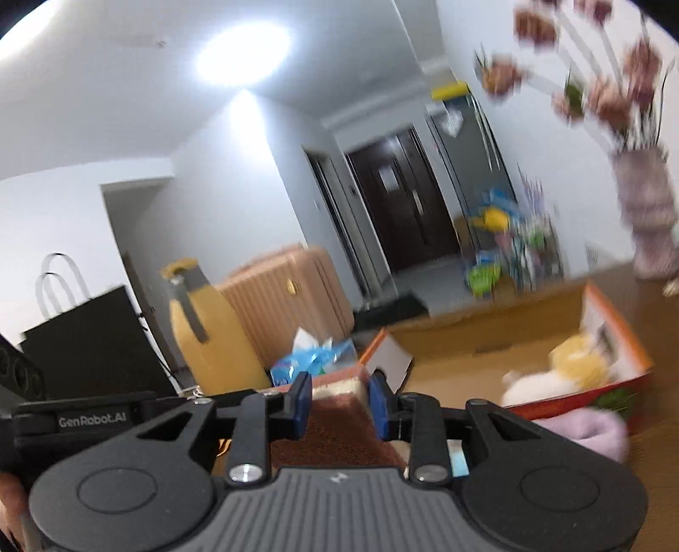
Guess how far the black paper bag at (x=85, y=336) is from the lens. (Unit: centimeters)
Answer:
around 43.1 centimeters
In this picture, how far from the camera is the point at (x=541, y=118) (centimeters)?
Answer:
around 112.7 centimeters
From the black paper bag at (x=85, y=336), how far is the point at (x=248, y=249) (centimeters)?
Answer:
around 280.9 centimeters
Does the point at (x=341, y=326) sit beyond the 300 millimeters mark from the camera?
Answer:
yes
